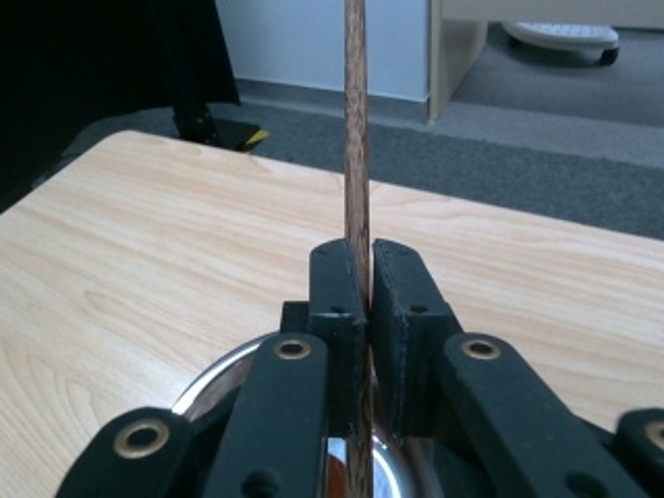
**Pixel (405, 154) vs pixel (341, 351): is the first one nearer the camera?
A) Yes B) No**
B

**distance from camera to pixel (393, 382)?
A) 3.2 inches B) 2.1 inches**
A

**Find the depth of pixel (148, 142).
A) 38.5 inches B) 18.0 inches C) 82.1 inches D) 8.5 inches**
B

**Let me know how far beyond pixel (152, 330) pixel (509, 146) sits along the viewing direction.
A) 76.3 inches B) 40.9 inches**
B

